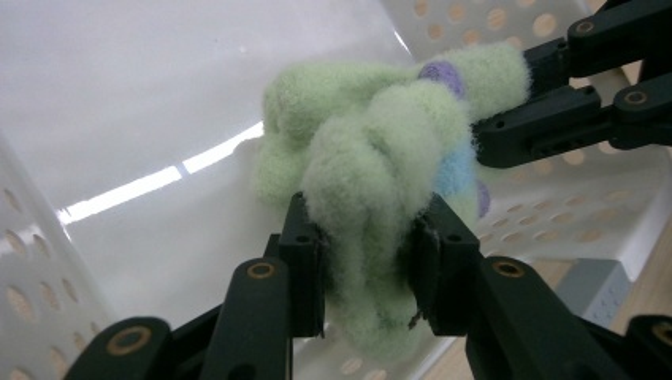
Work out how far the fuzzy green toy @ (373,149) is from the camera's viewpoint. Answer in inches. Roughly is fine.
Around 3 inches.
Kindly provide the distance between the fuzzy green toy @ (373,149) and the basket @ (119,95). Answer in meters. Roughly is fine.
The distance is about 0.12 meters.
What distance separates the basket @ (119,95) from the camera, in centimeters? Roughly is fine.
The camera is 14 centimeters from the basket @ (119,95).
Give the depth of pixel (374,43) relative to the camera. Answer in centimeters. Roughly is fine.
Pixel (374,43) sits about 20 centimeters away.
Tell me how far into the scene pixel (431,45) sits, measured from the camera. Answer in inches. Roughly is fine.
Depth: 8 inches.
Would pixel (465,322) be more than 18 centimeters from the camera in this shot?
no
